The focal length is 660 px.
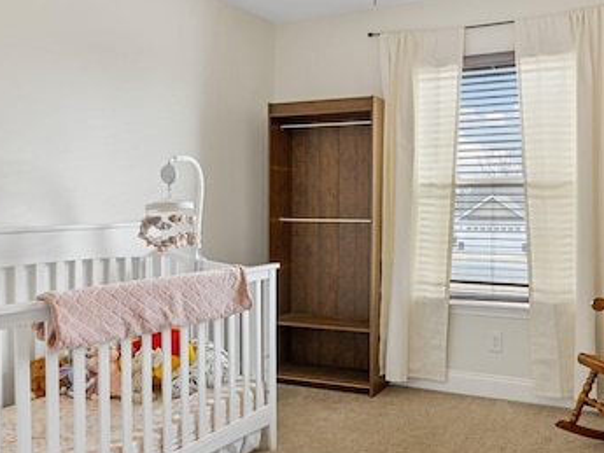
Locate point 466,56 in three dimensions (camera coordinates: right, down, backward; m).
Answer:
(1.01, -1.05, -3.97)

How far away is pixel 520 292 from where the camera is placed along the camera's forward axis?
3923 mm

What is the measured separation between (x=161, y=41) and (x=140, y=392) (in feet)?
6.26

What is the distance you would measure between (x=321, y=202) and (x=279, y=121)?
2.02ft

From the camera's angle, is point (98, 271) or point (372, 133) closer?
point (98, 271)

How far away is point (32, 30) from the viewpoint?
9.34ft

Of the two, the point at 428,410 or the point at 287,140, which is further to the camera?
the point at 287,140

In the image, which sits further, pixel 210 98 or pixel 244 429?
pixel 210 98

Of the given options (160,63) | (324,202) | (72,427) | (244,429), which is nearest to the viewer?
(72,427)

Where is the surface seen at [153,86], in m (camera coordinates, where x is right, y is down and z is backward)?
(-0.81, -0.76, -3.54)

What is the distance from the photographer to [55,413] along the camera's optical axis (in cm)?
207

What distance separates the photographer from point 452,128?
396 centimetres

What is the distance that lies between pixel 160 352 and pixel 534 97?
2.50 meters

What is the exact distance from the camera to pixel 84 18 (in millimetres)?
3094

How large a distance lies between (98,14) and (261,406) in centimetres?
204

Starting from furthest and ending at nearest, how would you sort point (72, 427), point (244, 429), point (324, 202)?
point (324, 202) → point (244, 429) → point (72, 427)

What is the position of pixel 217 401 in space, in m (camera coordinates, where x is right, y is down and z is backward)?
(-0.35, 0.73, -2.80)

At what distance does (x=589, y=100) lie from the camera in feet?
11.7

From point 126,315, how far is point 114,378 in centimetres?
62

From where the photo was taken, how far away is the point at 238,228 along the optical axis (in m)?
4.32

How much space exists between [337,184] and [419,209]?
0.64 meters

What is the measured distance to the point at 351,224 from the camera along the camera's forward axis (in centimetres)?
441

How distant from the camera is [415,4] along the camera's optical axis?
13.5ft
